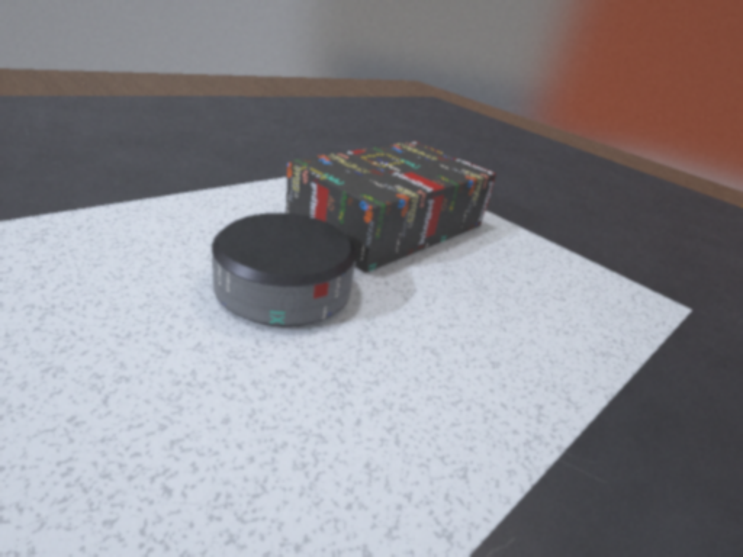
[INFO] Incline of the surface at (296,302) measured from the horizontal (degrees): 90
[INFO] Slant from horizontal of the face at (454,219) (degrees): 90
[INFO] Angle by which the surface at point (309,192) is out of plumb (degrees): 0
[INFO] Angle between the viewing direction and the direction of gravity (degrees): 58
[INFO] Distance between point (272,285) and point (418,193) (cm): 13.7
